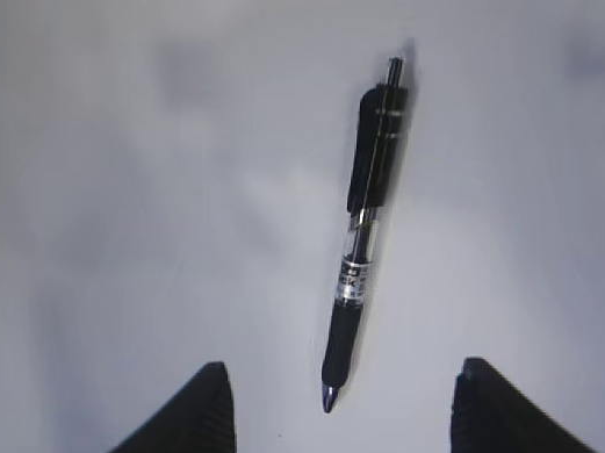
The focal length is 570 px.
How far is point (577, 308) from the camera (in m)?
0.202
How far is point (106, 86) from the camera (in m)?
0.251
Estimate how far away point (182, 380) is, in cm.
28.8
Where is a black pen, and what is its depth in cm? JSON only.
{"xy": [383, 103], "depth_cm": 19.8}
